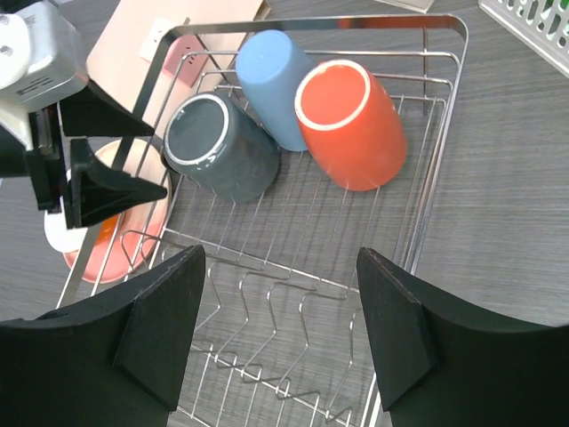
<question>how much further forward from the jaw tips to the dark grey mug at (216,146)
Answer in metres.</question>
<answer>I'd say 0.153 metres.</answer>
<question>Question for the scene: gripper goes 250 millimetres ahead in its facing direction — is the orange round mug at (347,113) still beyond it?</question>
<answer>No.</answer>
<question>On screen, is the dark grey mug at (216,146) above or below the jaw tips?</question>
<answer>The dark grey mug at (216,146) appears above the jaw tips in the image.</answer>
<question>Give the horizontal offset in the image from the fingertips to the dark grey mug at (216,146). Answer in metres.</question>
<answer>0.057 metres left to line up with the dark grey mug at (216,146).</answer>
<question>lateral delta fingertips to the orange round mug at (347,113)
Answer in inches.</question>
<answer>Best guess: 1.7 inches right.</answer>
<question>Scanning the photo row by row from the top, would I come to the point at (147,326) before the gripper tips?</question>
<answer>No.</answer>
